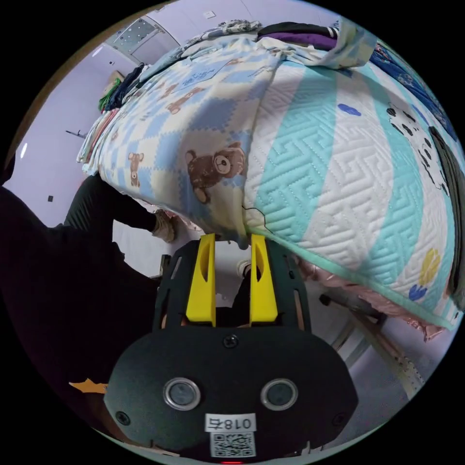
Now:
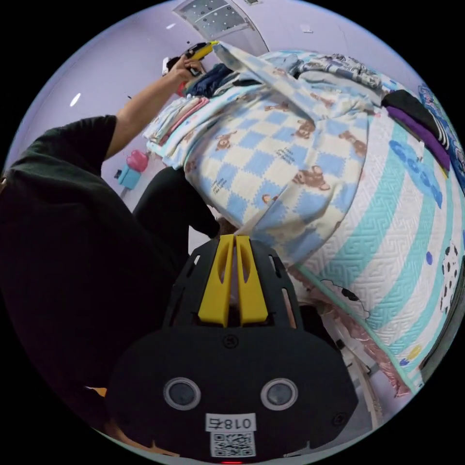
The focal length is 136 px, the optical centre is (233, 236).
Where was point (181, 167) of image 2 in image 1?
[97, 171]
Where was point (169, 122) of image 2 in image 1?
[90, 140]
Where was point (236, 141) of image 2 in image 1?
[121, 130]
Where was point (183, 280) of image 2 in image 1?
on the gripper
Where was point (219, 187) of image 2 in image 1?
[112, 170]
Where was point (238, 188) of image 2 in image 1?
[118, 162]
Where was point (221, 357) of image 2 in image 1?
on the gripper
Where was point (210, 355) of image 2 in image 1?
on the gripper
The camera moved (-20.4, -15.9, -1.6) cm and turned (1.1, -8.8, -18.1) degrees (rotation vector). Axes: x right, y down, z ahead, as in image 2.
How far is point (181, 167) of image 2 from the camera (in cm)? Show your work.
Match in image 1: (97, 171)
Lens distortion: too large to triangulate
Depth by eye ≈ 46.1 cm
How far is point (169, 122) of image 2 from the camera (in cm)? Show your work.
Match in image 1: (90, 140)
Lens distortion: too large to triangulate
Depth by eye ≈ 48.6 cm
